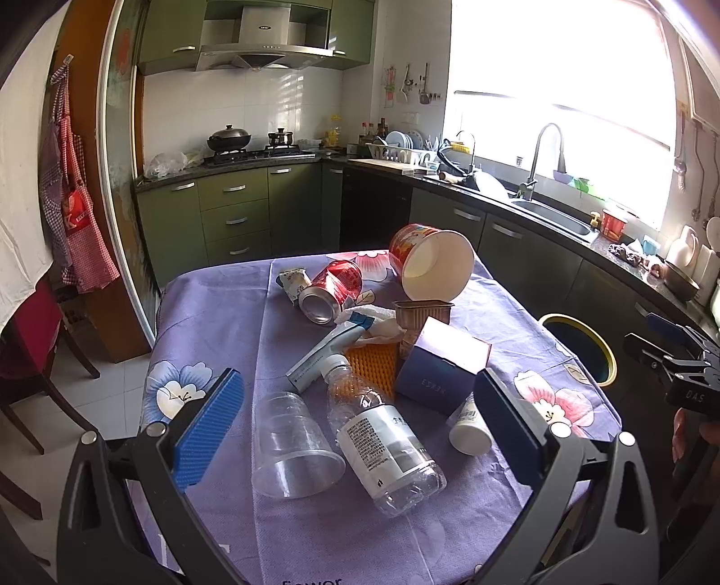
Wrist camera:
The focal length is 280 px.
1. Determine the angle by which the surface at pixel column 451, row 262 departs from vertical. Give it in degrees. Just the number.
3
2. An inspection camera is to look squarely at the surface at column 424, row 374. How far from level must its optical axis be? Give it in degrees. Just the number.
1
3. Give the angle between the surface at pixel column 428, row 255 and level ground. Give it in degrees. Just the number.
89
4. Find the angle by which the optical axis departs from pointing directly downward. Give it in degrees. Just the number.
56
